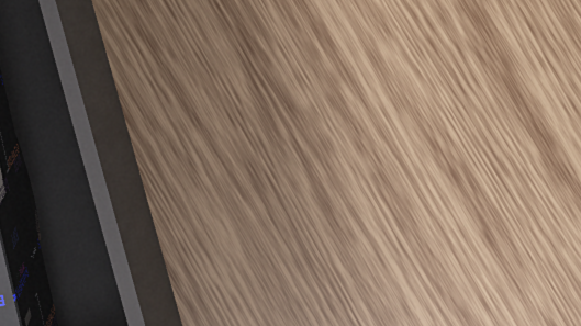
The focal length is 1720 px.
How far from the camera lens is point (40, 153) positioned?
0.806 metres

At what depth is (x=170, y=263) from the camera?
2.637ft

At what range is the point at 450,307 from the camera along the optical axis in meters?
0.800

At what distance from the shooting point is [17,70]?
81.0 cm

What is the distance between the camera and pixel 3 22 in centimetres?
81.2

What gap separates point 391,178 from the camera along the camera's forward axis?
80.6 cm

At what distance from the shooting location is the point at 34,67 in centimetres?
81.0

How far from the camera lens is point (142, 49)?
813 millimetres
